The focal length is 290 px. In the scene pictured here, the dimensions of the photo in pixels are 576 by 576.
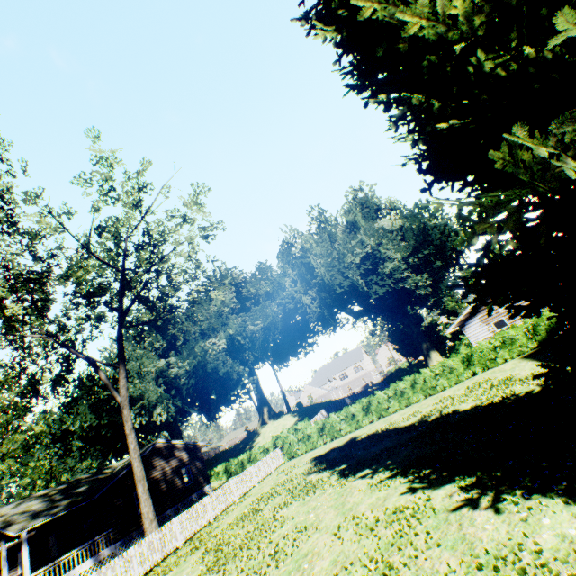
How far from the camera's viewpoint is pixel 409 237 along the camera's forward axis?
109 ft

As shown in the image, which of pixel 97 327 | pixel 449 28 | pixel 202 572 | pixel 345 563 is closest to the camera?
pixel 449 28

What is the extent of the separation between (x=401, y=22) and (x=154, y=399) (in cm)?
3861

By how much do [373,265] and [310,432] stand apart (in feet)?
56.3

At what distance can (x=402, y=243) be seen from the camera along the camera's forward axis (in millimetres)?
31438

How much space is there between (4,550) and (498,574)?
27.8 m

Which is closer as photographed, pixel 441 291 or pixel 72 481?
pixel 72 481

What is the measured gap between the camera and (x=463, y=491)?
702cm

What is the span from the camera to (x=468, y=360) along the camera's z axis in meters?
21.2

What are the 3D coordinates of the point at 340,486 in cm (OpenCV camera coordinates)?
(220, 828, 1202)

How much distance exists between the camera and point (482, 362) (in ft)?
67.7

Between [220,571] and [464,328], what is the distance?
2411cm

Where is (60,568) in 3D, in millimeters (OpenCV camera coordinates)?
(-17853, 22024, 22625)

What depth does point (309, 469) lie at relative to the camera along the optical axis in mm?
18031

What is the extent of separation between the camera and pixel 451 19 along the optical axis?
7.55 metres

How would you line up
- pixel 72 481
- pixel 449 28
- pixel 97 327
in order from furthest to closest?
pixel 72 481
pixel 97 327
pixel 449 28

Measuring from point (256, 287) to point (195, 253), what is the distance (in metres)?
28.2

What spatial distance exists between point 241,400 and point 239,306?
1735 centimetres

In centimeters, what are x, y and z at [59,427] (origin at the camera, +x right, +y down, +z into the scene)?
(-2810, 1724, 3547)

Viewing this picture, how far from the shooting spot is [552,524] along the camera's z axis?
15.7 feet

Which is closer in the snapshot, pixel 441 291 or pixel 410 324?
pixel 410 324

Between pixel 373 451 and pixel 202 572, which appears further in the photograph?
pixel 373 451

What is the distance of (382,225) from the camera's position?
35812 millimetres
